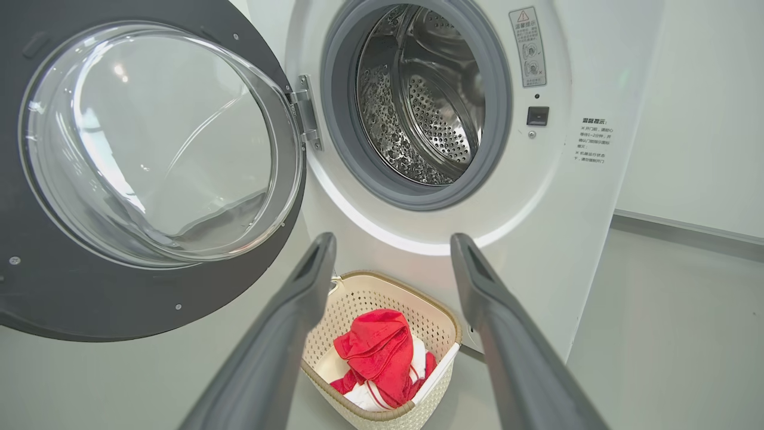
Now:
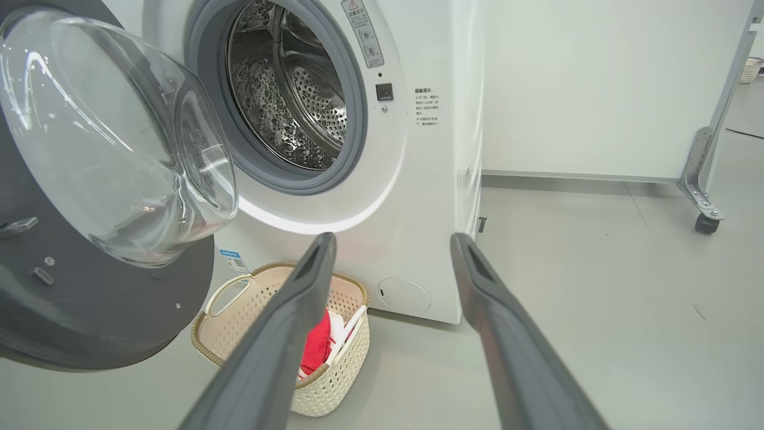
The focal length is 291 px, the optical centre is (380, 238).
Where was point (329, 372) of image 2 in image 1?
[413, 411]
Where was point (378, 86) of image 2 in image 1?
[532, 108]
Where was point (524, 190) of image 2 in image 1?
[650, 233]
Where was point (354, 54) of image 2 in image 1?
[510, 70]
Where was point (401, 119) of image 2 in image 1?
[552, 149]
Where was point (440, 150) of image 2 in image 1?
[596, 192]
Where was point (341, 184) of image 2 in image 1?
[457, 206]
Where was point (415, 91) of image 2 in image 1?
[583, 120]
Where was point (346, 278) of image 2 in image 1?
[435, 304]
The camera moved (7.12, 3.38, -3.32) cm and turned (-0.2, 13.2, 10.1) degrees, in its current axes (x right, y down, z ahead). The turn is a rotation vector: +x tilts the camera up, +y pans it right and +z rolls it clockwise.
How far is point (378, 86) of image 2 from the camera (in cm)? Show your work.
In image 1: (532, 108)
Lens distortion: small
Without the rotation = (532, 108) rotated by (0.2, -13.2, -10.1) degrees = (433, 100)
Parallax in x = 433 − 378 = 55 px
Pixels from centre = 433 − 380 = 53 px
Depth = (focal length × move right − pixels from centre × move ahead) / parallax = (291 × 7.12 − 53 × (-3.32)) / 55 = (2071.92 − (-175.96)) / 55 = 2247.88 / 55 = 40.9 cm
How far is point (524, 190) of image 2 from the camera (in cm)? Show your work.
In image 1: (650, 233)
Lens distortion: too large to triangulate
Estimated depth ≈ 109.9 cm
